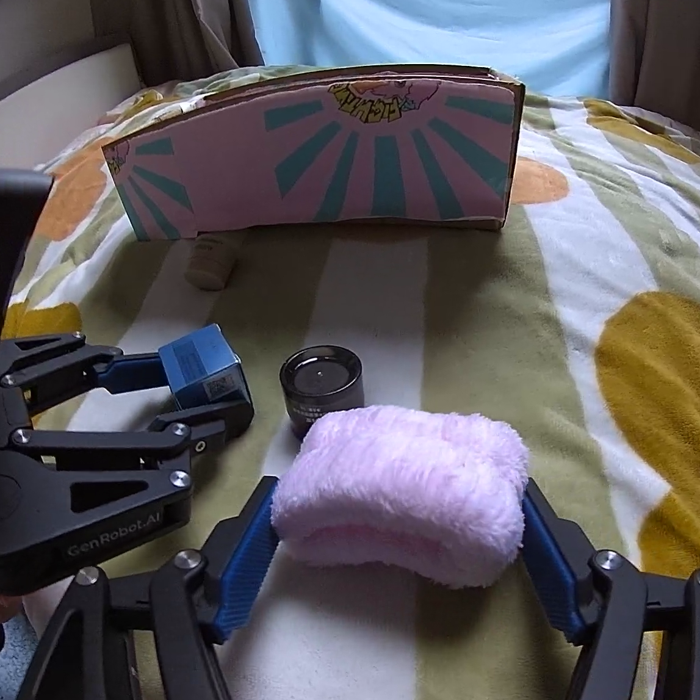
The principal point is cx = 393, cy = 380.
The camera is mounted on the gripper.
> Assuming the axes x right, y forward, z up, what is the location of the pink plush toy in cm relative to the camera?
[0.7, 8.7, -2.5]
